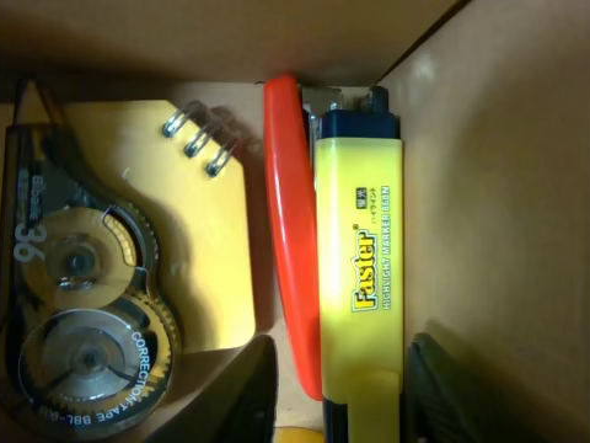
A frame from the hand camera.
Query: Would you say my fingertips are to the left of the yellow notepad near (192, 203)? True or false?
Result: False
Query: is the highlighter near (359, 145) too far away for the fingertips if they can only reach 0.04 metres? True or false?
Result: True
